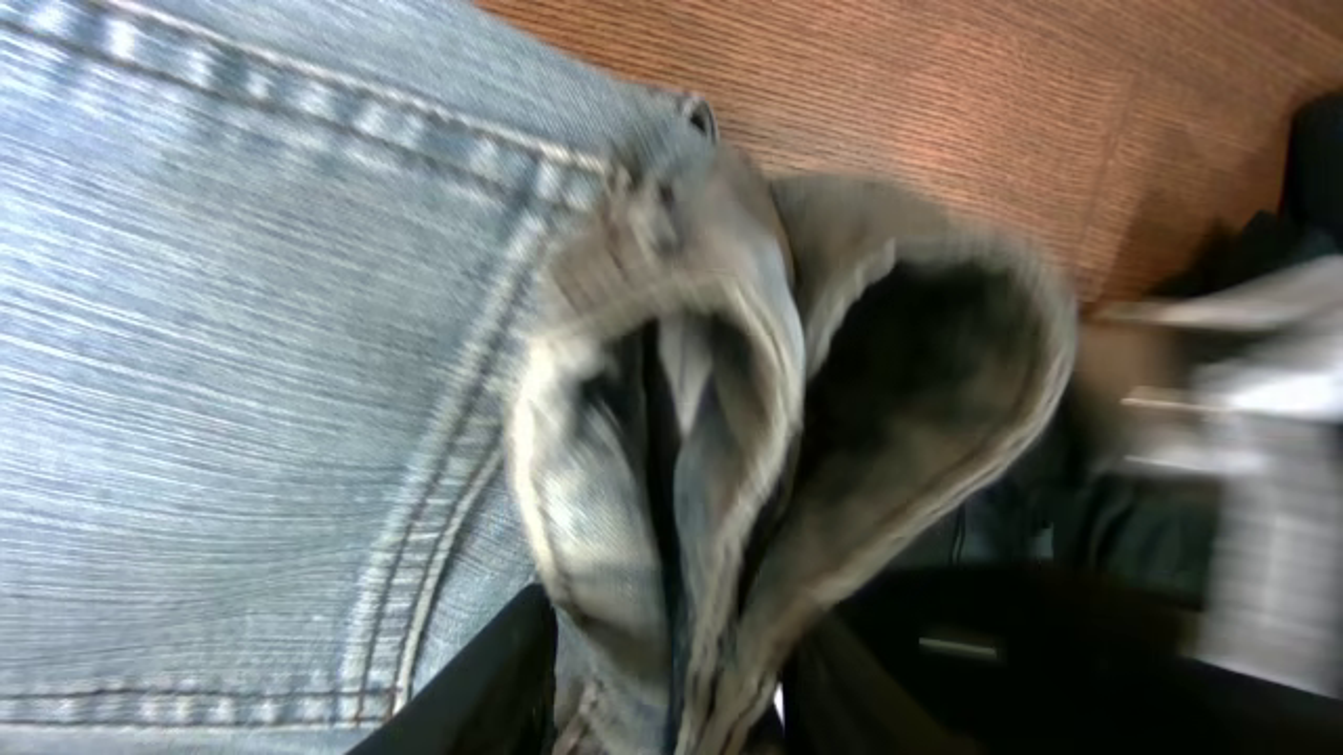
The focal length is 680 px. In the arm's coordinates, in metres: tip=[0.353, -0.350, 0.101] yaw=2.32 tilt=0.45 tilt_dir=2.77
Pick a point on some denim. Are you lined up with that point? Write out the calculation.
Denim: at (305, 168)
Spot straight below the gripper: (666, 619)
Error right in the image ≈ -0.046 m
Error up in the image ≈ 0.063 m
Image right, in the arm's axes = (cos(yaw), sin(yaw)) = (cos(2.32), sin(2.32)) = (-0.681, 0.732)
Image up, in the arm's axes = (-sin(yaw), cos(yaw)) = (-0.732, -0.681)
Move = error right × image right + error up × image up = -0.046 × (-0.681, 0.732) + 0.063 × (-0.732, -0.681) = (-0.015, -0.077) m
New position = tip + move = (0.353, -0.350) + (-0.015, -0.077) = (0.338, -0.427) m
Length of the move = √((-0.015)² + (-0.077)²) = 0.078 m
Lined up (within 0.02 m)? 0.078 ≥ 0.02, so no
